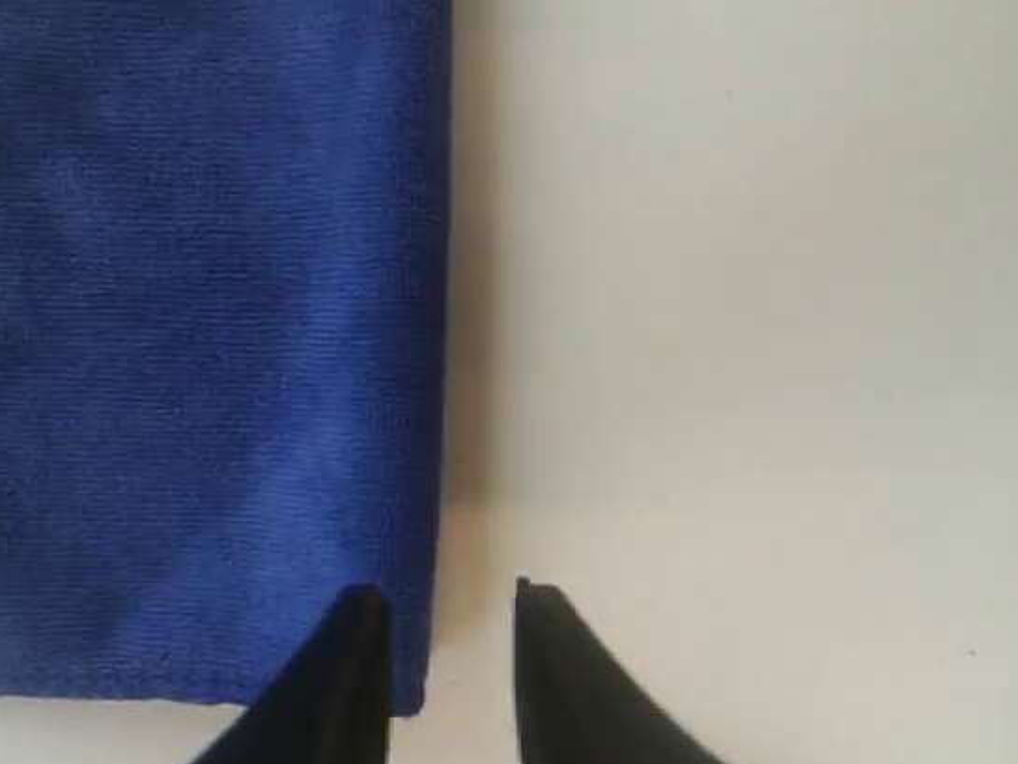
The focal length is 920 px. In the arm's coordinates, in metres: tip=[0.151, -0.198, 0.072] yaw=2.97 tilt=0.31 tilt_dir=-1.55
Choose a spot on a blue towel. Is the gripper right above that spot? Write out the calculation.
Blue towel: pixel (144, 225)
Going straight down, the gripper lands at: (463, 557)
Error right in the image ≈ -0.058 m
Error up in the image ≈ 0.062 m
Image right, in the arm's axes = (cos(yaw), sin(yaw)) = (cos(2.97), sin(2.97)) = (-0.985, 0.171)
Image up, in the arm's axes = (-sin(yaw), cos(yaw)) = (-0.171, -0.985)
Move = error right · image right + error up · image up = -0.058 · (-0.985, 0.171) + 0.062 · (-0.171, -0.985) = (0.047, -0.071) m
Target = tip + move = (0.151, -0.198) + (0.047, -0.071) = (0.198, -0.269) m
Distance to move = √(0.047² + (-0.071)²) = 0.085 m
Lined up (within 0.02 m)? 0.085 ≥ 0.02, so no
